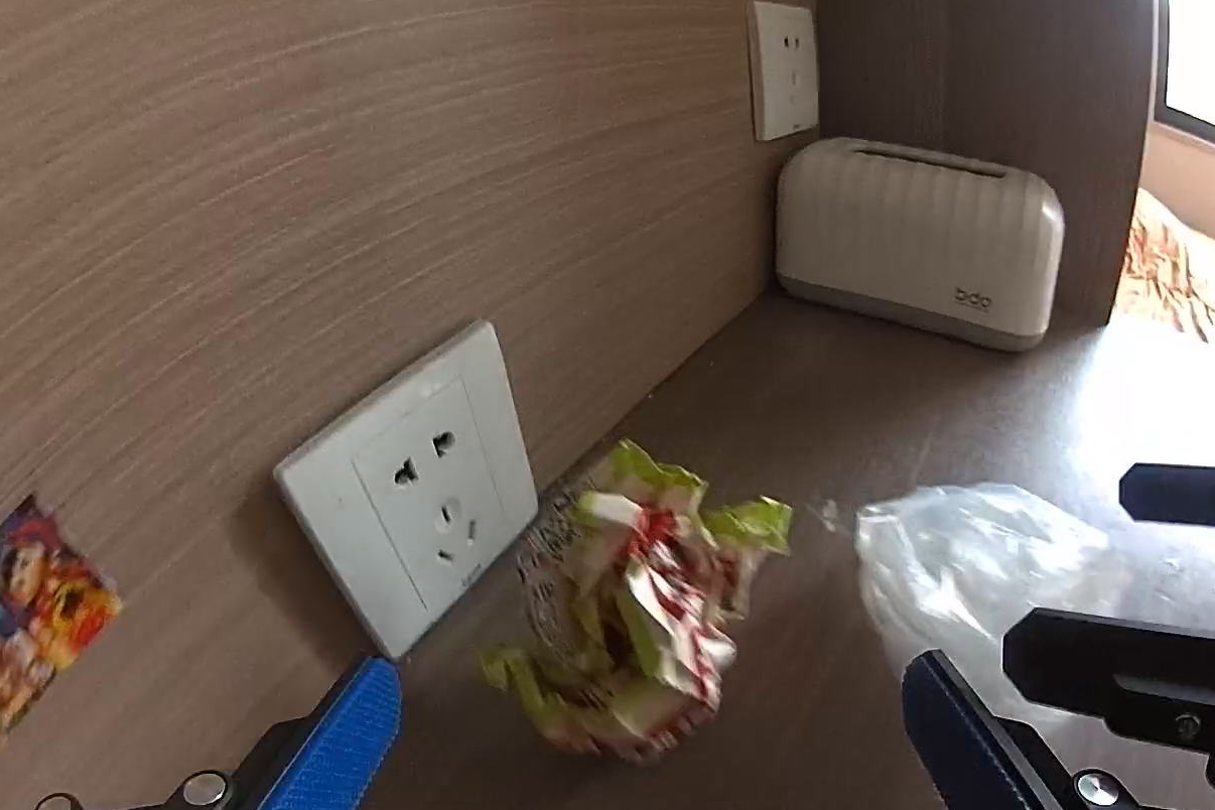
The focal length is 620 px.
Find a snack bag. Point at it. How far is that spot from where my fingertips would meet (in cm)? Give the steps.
Where the fingertips would meet: at (643, 653), depth ~ 13.1 cm
Snack bag: at (634, 579), depth ~ 13.8 cm
Forward = object depth - fingertip depth = 13.8 - 13.1 = 0.7 cm
Right of the fingertips ~ -0.2 cm
Down from the fingertips ~ -1.5 cm
Distance = sqrt(forward**2 + right**2 + down**2) = sqrt(0.7**2 + (-0.2)**2 + (-1.5)**2) = 1.7 cm
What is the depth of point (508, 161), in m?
0.179
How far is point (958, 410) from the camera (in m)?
0.274
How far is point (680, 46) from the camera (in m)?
0.224
